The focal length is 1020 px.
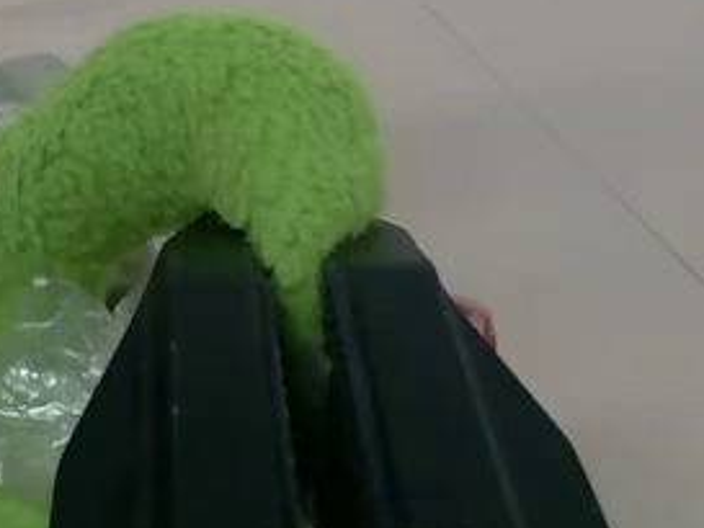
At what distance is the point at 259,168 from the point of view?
0.09 m

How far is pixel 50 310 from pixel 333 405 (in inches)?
1.29

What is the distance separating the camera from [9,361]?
0.10m

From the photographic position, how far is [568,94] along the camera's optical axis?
39.2cm

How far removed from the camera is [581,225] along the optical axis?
0.34 metres

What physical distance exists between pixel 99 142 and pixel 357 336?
3.1cm

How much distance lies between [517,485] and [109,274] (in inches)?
1.72

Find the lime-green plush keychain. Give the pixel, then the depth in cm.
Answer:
[163, 132], 8.7 cm

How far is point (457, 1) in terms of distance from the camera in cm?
42.8

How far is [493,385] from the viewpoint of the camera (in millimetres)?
73

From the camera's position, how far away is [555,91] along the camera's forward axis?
1.287ft

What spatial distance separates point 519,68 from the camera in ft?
1.31

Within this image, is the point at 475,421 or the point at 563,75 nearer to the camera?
the point at 475,421

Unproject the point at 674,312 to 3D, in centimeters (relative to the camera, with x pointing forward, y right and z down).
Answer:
(32.4, 9.3, 1.3)

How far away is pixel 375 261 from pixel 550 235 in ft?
0.88

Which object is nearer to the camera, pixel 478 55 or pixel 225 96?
pixel 225 96

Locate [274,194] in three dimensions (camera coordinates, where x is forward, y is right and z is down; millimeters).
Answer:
(84, -6, -6)

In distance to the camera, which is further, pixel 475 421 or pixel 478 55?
pixel 478 55
